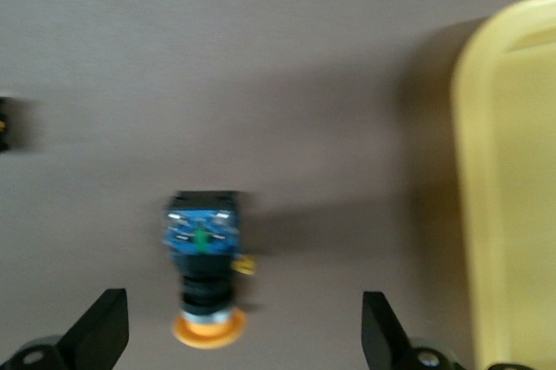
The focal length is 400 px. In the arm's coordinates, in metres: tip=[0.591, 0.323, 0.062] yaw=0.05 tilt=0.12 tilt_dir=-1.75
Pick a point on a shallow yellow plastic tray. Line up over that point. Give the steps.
Shallow yellow plastic tray: pixel (528, 74)
Spot straight below the gripper: (259, 232)
Gap right in the picture ≈ 0.140 m
Gap up in the picture ≈ 0.088 m
Picture right, in the arm's axes = (cos(yaw), sin(yaw)) = (cos(0.05), sin(0.05)) = (0.999, 0.050)
Picture up, in the arm's axes = (-sin(yaw), cos(yaw)) = (-0.050, 0.999)
Move = gap right × picture right + gap up × picture up = 0.140 × (0.999, 0.050) + 0.088 × (-0.050, 0.999) = (0.135, 0.095) m
Goal = tip + move = (0.591, 0.323) + (0.135, 0.095) = (0.726, 0.418) m
Length of the move = √(0.135² + 0.095²) = 0.165 m
Already lined up (within 0.02 m)? 0.165 ≥ 0.02, so no
